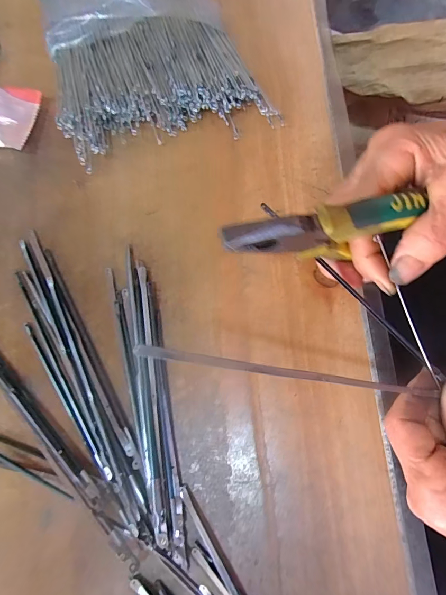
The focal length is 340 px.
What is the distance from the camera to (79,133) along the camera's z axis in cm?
28.6

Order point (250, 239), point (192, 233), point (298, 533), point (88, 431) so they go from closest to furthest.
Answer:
1. point (250, 239)
2. point (298, 533)
3. point (88, 431)
4. point (192, 233)

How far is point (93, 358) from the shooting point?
0.839 feet

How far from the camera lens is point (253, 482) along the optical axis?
0.725 ft

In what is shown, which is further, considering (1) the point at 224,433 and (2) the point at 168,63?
(2) the point at 168,63

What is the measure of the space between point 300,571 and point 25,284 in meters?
0.273

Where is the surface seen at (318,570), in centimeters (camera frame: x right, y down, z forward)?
(6.2, 17.6, 20.0)

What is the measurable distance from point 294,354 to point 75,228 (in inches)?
7.50

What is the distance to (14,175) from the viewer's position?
307 millimetres

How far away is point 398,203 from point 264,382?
14.3 cm

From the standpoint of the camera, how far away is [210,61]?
0.953 ft

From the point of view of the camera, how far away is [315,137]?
0.278m

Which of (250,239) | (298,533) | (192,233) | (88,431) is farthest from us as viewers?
(192,233)

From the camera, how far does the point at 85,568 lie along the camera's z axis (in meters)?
0.225

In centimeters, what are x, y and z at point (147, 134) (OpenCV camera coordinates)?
(-5.5, -12.9, 29.7)

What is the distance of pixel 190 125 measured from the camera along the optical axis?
0.964 feet

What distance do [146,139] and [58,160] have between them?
7.1 cm

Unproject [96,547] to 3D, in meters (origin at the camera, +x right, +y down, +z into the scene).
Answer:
(-0.078, 0.162, 0.228)

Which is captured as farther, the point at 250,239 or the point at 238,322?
the point at 238,322

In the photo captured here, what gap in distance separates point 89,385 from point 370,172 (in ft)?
0.728

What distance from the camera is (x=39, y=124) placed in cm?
31.5

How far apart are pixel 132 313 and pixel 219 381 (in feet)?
0.259
